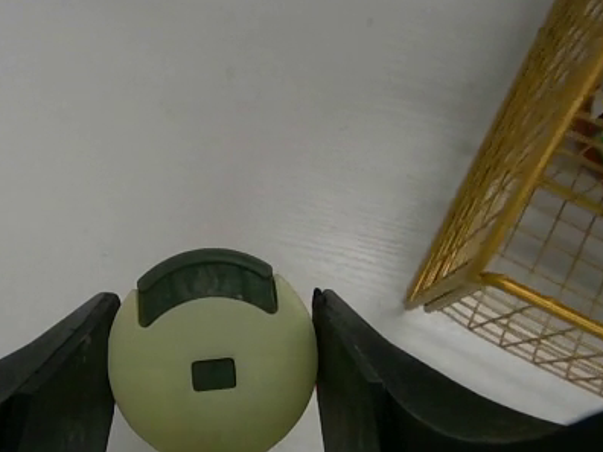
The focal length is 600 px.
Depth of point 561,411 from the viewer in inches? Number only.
10.8
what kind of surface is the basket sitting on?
a plain white surface
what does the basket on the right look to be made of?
gold-coloured metal wire
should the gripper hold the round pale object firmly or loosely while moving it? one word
firmly
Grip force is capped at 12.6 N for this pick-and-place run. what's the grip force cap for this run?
12.6 N
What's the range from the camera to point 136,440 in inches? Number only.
10.4
